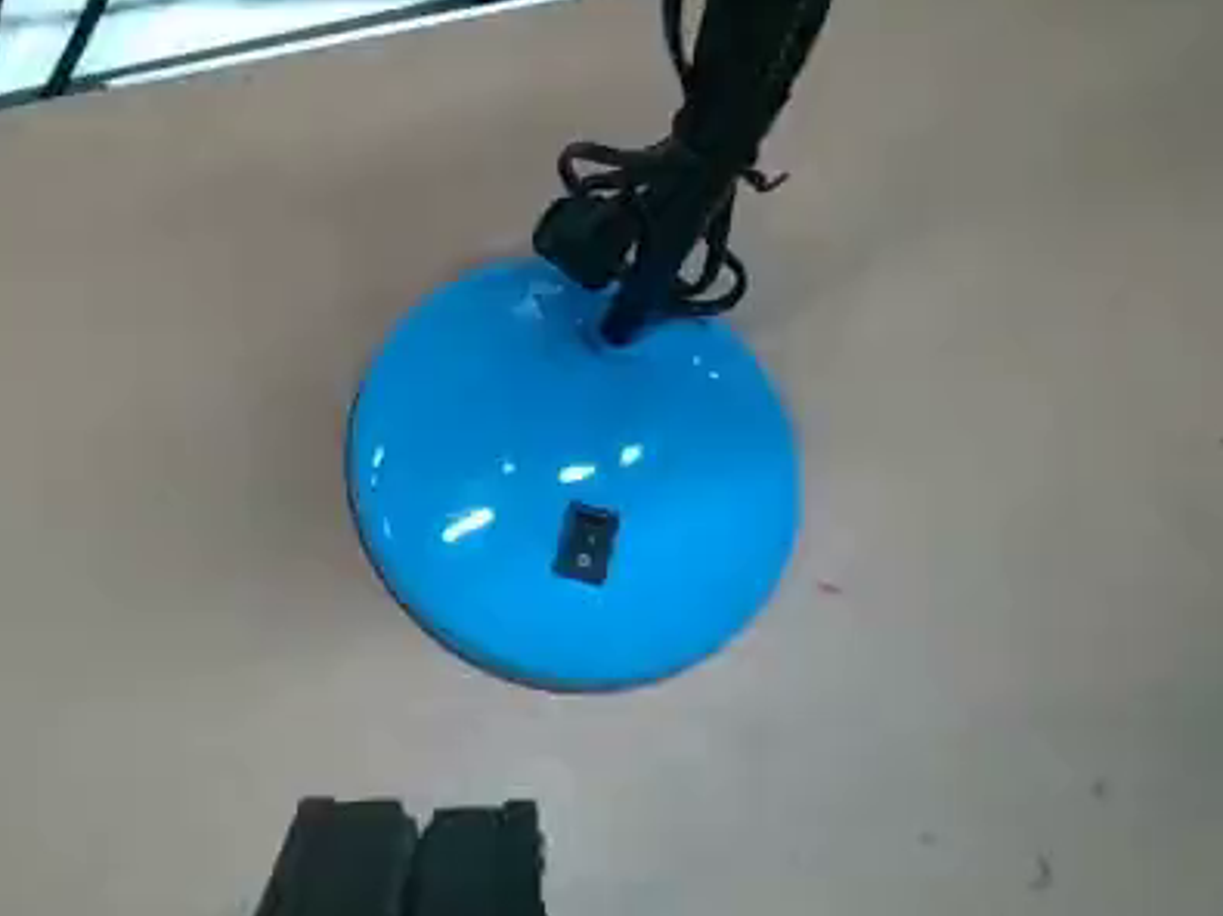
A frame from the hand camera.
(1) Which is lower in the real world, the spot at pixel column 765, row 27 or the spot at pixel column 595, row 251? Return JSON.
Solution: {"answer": "spot at pixel column 595, row 251"}
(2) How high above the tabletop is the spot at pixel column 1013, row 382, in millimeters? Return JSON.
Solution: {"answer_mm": 0}
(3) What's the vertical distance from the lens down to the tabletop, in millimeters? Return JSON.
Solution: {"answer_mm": 334}
